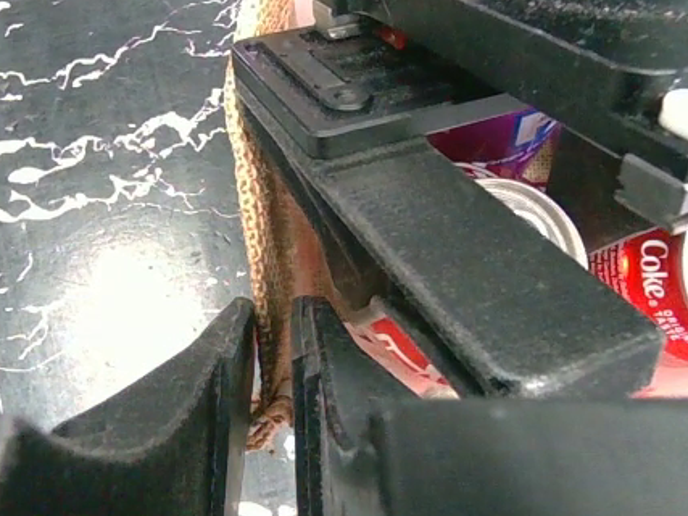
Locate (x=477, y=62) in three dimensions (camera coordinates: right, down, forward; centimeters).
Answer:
(2.0, -2.9, 9.5)

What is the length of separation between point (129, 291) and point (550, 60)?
0.235m

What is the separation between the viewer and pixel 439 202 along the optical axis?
9.2 centimetres

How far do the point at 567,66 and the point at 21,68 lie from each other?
0.274 meters

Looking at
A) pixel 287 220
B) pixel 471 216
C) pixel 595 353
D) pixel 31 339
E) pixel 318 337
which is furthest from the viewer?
pixel 31 339

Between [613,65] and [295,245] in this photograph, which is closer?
[613,65]

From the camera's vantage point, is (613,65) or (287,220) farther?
(287,220)

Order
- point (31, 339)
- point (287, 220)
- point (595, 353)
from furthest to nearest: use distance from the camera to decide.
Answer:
1. point (31, 339)
2. point (287, 220)
3. point (595, 353)

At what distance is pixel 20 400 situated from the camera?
27.2 cm

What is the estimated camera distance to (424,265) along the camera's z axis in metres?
0.082

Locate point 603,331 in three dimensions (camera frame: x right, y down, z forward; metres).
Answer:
(0.028, 0.008, 0.071)

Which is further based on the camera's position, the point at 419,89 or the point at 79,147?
the point at 79,147

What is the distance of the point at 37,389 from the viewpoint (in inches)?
10.73

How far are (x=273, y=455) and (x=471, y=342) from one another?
22.8cm

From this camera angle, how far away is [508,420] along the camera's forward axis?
0.115 ft

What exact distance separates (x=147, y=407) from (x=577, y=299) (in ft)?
0.178

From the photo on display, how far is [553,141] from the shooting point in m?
0.185

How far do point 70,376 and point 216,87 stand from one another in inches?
5.71

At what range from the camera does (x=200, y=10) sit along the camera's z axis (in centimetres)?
28.8

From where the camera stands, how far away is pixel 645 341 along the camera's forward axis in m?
0.071

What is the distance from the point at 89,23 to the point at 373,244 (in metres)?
0.254

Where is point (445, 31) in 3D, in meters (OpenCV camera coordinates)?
(0.016, -0.036, 0.100)

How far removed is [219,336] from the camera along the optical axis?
11.2 cm
